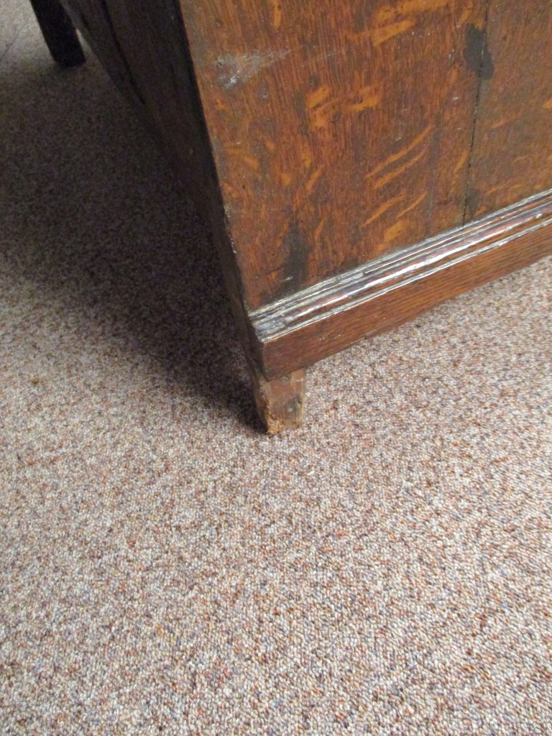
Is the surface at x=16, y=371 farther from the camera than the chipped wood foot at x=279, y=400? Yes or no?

Yes.

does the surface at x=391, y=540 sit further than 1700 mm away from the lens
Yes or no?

No.

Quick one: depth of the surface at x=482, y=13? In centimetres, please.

74.4 cm.

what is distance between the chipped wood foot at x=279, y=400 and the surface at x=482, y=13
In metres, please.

0.416 m.

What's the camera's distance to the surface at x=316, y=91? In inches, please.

28.7 in.

